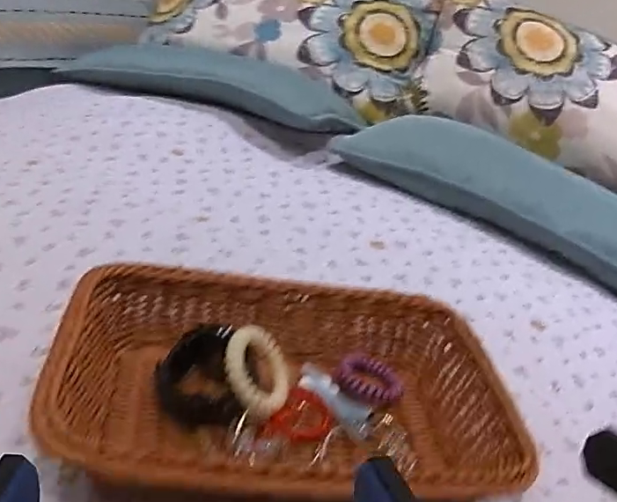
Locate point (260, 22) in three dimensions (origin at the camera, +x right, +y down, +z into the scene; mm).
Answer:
(-87, -502, 1119)

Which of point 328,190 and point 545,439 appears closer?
point 545,439

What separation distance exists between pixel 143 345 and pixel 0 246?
0.677ft

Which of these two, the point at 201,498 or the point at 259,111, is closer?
the point at 201,498

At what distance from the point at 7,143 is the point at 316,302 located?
60.3 cm

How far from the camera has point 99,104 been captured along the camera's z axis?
96.5 centimetres

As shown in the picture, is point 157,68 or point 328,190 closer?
point 328,190

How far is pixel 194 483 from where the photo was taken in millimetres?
225

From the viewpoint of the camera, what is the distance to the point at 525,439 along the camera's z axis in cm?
29.9

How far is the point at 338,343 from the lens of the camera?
0.411 m

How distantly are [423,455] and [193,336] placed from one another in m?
0.174

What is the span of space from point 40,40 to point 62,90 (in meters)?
0.159

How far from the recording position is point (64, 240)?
0.500 metres

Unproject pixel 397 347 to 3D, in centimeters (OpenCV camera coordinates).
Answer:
(7.1, 7.4, 42.2)

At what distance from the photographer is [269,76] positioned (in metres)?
0.924

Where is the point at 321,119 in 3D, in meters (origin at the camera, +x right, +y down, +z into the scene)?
(0.026, -0.215, 0.879)

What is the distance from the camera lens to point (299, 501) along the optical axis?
0.294 meters

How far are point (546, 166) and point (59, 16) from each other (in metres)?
1.080

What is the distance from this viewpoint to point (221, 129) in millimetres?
917

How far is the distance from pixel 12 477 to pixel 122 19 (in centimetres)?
139.8

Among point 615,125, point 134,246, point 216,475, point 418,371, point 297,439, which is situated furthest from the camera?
point 615,125

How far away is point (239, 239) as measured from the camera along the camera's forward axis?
2.034 feet

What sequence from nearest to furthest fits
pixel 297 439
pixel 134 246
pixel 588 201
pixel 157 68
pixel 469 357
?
pixel 297 439 → pixel 469 357 → pixel 134 246 → pixel 588 201 → pixel 157 68
